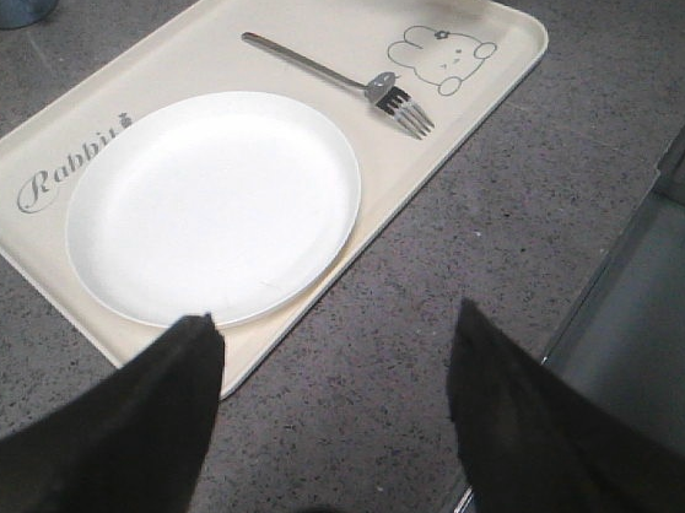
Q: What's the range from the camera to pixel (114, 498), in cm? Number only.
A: 7.9
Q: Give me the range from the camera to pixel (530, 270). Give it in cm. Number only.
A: 34.9
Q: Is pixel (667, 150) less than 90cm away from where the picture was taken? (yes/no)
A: Yes.
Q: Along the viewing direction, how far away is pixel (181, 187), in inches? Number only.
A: 15.7
